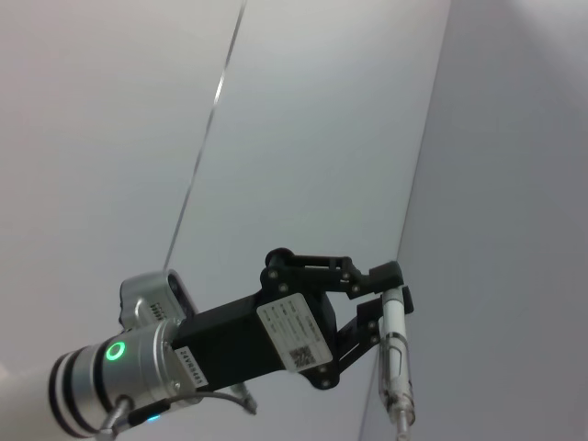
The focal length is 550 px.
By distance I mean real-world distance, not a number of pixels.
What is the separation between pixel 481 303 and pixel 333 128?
0.38 metres

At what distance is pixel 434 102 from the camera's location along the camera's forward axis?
983mm

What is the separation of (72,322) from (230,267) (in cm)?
22.2

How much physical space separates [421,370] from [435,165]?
330mm

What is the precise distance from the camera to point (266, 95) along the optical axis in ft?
2.91

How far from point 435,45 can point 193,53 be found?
1.524ft

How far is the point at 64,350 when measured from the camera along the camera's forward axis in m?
0.71

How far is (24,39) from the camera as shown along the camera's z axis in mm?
733

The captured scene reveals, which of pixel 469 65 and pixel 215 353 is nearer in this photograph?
pixel 215 353

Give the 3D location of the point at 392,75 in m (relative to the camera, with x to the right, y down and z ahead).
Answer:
(0.165, -0.261, 0.996)

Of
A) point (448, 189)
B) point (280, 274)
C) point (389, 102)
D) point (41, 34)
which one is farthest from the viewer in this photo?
point (389, 102)

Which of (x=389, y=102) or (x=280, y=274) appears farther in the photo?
(x=389, y=102)

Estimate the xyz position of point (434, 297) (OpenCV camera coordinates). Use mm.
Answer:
(194, 109, 808)

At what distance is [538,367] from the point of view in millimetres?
604

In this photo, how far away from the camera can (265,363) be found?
1.013 feet

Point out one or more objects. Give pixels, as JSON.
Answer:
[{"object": "pen", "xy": [397, 367]}]

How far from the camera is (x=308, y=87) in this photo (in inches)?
36.22

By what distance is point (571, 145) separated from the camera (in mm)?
662
